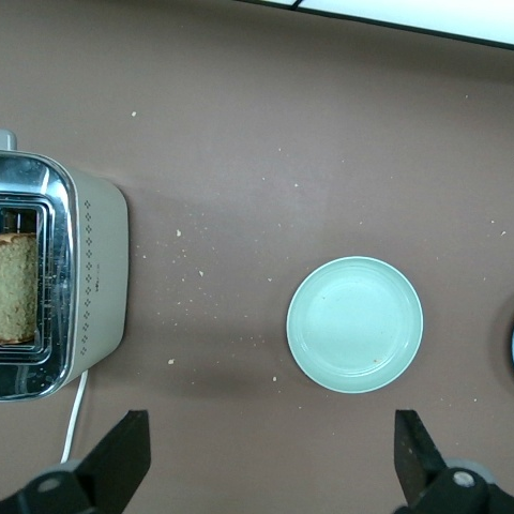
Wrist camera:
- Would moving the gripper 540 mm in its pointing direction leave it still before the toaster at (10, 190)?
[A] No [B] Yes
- [A]
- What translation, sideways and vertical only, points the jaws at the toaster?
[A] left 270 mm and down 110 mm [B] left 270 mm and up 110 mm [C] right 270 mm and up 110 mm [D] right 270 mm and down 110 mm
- [B]
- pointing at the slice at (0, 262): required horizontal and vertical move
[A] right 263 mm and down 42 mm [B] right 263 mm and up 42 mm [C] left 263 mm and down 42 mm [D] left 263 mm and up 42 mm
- [D]
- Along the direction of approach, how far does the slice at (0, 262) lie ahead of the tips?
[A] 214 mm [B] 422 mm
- [A]
